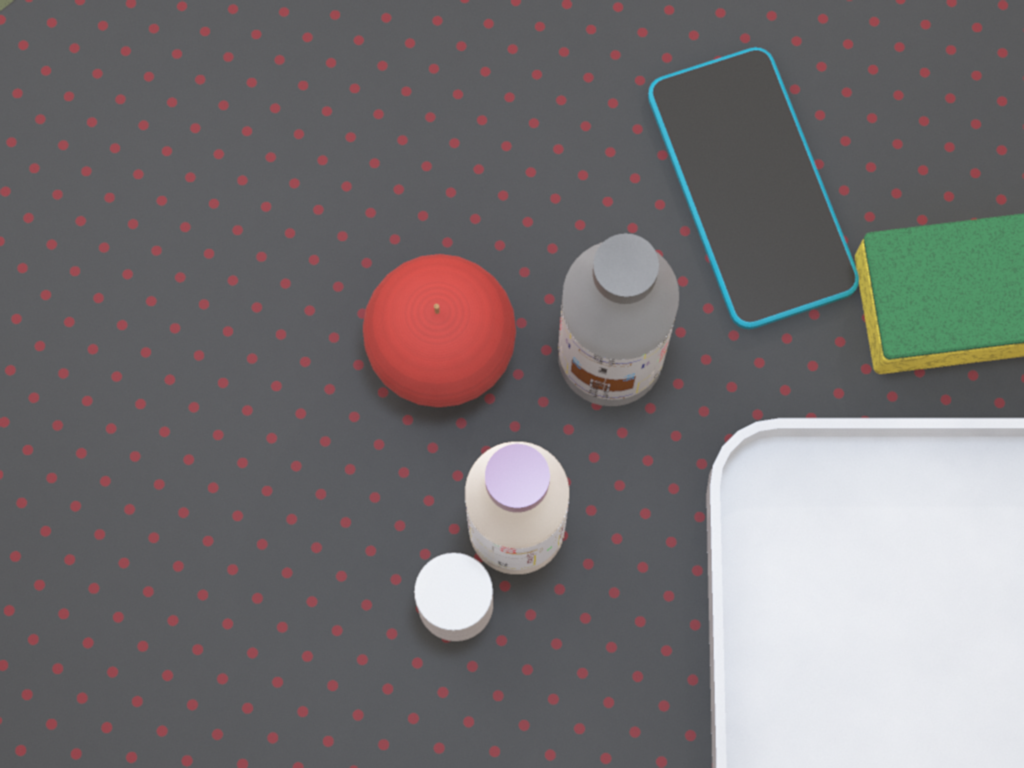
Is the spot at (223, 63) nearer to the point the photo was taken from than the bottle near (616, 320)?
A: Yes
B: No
B
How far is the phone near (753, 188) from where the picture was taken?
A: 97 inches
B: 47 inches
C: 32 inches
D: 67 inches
B
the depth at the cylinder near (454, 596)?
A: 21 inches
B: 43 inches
B
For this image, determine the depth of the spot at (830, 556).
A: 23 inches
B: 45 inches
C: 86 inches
B
